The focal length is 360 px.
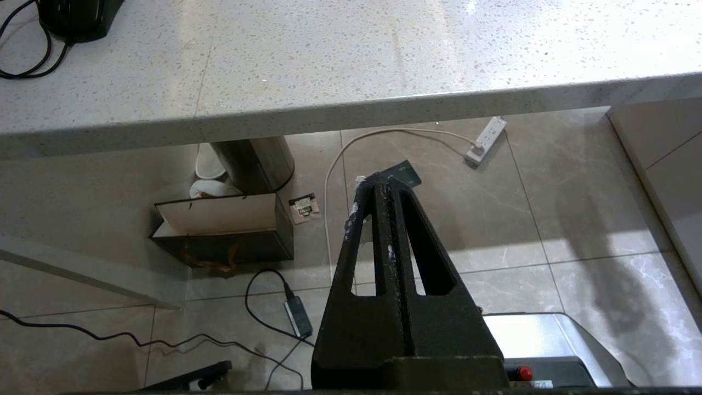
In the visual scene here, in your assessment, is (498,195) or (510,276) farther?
(498,195)

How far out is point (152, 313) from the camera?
1.064 m

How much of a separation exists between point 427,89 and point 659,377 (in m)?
1.163

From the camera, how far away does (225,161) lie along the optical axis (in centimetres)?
107.2

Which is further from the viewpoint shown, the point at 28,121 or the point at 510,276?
the point at 510,276

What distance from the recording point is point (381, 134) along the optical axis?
130.6cm

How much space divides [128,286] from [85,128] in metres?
0.656

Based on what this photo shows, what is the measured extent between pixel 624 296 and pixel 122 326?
1.497 metres

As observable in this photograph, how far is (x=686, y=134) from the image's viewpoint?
3.201 ft

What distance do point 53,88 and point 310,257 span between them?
2.816 ft

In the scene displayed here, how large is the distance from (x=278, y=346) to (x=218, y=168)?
1.971 feet

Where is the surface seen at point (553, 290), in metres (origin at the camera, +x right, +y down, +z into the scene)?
(0.607, 0.276, 1.065)

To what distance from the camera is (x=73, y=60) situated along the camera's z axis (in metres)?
0.333

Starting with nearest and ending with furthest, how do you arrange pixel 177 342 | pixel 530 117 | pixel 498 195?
pixel 177 342, pixel 498 195, pixel 530 117

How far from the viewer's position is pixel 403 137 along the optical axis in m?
1.295

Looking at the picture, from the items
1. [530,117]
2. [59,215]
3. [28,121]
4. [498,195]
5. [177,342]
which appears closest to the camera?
[28,121]

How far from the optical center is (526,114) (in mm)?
1327

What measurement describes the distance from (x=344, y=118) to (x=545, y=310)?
3.273 feet

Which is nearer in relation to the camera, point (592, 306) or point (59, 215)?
point (59, 215)

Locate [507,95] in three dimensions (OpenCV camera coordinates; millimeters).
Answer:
(140, -92, 321)

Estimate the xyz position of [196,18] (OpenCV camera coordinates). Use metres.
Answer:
(-0.152, -0.177, 0.352)

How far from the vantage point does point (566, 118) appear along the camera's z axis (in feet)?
4.325

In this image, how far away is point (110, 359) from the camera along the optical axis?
1.019 meters
